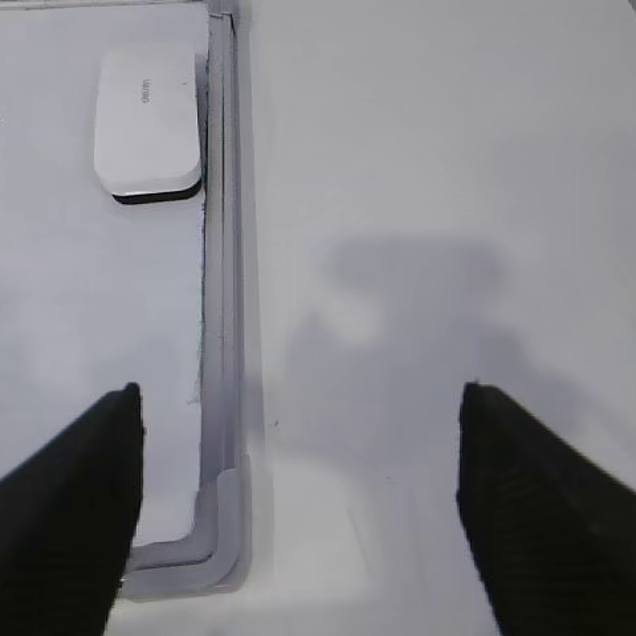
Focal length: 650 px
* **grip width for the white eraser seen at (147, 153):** 6.2 centimetres
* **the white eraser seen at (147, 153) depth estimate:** 38.7 centimetres
